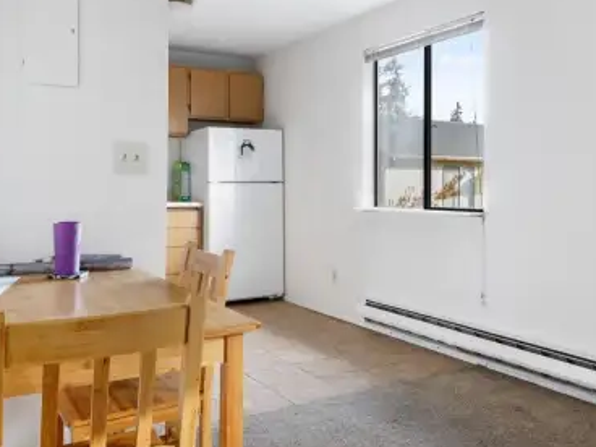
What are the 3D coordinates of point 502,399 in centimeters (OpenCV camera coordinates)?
(104, 89, 309)

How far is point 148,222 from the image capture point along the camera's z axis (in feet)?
8.42

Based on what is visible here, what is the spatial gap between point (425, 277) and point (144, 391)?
309cm

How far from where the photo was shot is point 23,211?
7.68ft

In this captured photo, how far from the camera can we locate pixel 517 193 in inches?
132

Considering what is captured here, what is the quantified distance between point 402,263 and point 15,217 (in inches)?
105

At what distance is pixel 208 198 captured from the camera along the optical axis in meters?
5.42

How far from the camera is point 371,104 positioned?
15.2 feet

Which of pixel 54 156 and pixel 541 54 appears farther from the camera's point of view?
pixel 541 54

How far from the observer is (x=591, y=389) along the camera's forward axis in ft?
9.84

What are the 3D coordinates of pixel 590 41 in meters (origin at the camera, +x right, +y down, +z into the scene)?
(1.46, -0.91, 2.91)

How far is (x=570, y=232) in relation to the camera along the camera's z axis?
121 inches

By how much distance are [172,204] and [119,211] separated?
281 cm

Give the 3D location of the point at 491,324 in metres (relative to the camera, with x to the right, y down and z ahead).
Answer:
(1.15, 0.60, 3.57)

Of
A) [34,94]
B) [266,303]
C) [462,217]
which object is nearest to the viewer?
[34,94]

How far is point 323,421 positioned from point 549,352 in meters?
1.29

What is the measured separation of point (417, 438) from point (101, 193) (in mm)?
1672

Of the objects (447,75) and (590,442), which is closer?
(590,442)

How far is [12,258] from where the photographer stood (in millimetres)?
2338

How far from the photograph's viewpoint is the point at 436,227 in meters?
3.98

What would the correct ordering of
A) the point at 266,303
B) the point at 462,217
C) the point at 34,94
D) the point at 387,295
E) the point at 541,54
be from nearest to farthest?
the point at 34,94, the point at 541,54, the point at 462,217, the point at 387,295, the point at 266,303

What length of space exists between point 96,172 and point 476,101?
2.42 m

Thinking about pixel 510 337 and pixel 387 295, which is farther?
pixel 387 295
